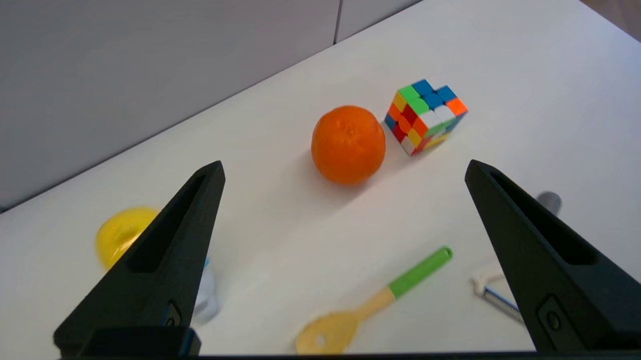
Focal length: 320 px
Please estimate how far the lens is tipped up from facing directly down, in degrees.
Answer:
25
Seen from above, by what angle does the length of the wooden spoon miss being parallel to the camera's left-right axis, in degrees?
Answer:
28
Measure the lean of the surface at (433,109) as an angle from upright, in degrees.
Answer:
89
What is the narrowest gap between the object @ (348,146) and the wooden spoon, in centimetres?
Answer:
9.3
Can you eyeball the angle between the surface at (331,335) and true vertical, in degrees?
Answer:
83
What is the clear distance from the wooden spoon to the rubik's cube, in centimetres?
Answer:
10.7
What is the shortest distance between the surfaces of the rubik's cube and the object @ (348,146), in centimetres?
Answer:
4.5
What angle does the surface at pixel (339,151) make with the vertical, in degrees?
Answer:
38
